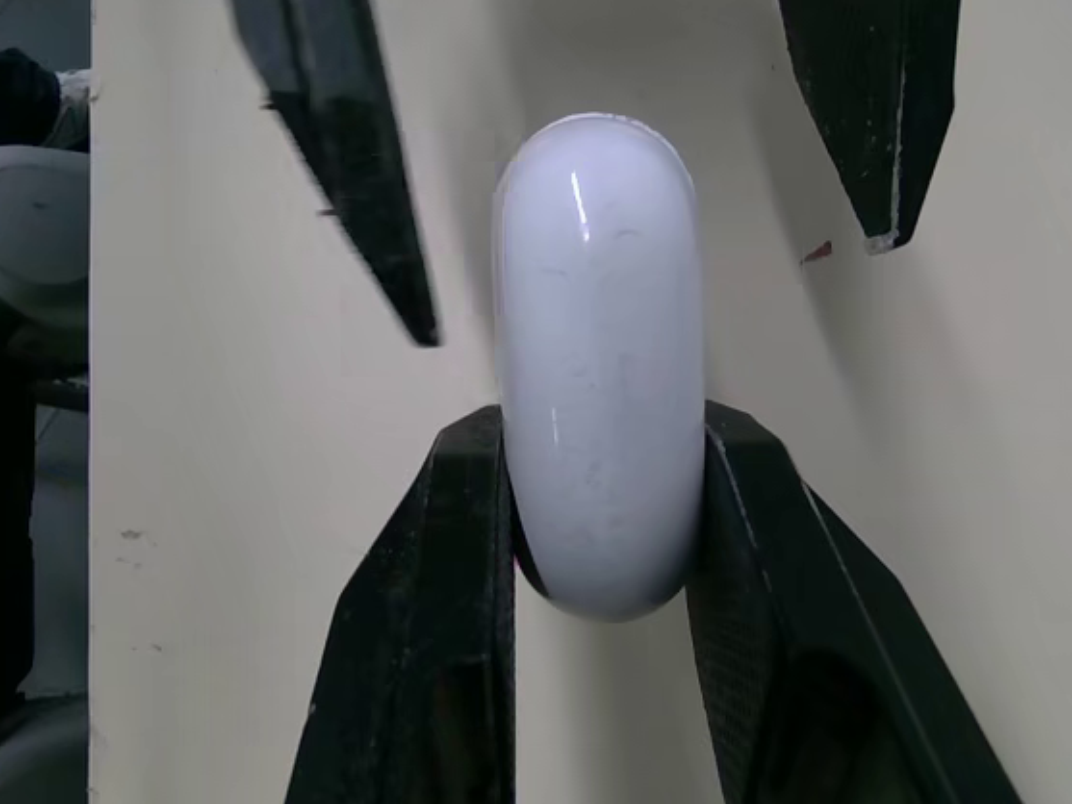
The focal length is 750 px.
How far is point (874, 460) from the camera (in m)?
0.146
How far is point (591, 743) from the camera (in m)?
0.122
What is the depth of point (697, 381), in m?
0.074
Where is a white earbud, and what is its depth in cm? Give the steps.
Position in the image: (599, 370)
Opposite edges: (593, 114), (606, 617)
Size in the image = sqrt((606 - 593)**2 + (617 - 114)**2) = 503 px
Actual size ~ 4.9 cm
Distance = focal length * actual size / size in the image = 750 * 4.9 / 503 = 7.3 cm
